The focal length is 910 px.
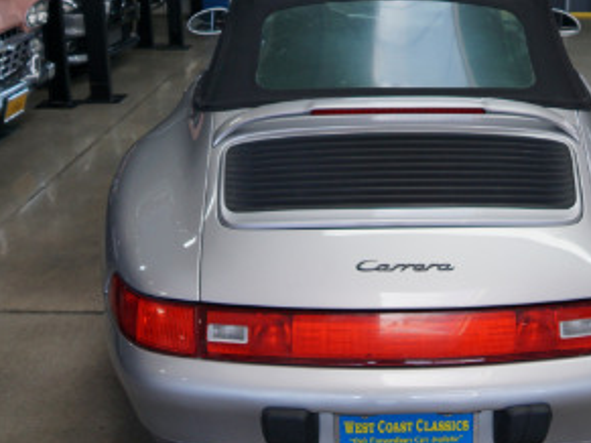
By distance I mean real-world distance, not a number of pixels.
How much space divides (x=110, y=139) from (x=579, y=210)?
474cm

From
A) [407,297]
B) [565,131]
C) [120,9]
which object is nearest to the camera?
[407,297]

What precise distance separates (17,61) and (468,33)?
165 inches

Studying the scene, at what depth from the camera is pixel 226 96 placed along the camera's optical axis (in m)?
2.52

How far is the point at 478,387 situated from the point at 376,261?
0.33m

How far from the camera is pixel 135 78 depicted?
8515 millimetres

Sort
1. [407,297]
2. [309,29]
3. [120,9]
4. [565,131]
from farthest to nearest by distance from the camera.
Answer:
[120,9], [309,29], [565,131], [407,297]

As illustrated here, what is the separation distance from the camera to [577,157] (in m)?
2.12

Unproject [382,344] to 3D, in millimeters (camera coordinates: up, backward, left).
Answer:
(-250, -1839, -178)

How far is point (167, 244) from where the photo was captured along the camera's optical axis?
6.66 feet

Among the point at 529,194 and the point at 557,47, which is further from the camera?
the point at 557,47

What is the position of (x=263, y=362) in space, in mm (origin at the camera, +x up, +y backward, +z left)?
(-291, -1889, 65)

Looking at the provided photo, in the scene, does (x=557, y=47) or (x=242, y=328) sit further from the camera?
(x=557, y=47)

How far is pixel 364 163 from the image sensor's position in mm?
2122

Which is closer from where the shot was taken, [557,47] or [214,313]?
[214,313]

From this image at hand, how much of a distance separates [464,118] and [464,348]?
27.0 inches

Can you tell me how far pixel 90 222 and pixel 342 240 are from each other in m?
2.92

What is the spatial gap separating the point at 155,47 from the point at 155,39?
90 cm

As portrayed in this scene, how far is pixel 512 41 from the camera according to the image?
8.62 feet

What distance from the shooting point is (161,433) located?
203 cm

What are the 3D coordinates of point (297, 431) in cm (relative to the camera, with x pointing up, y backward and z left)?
(-43, -187, -1)

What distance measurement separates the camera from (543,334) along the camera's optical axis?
1.85 meters

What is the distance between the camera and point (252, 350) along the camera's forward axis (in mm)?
1897
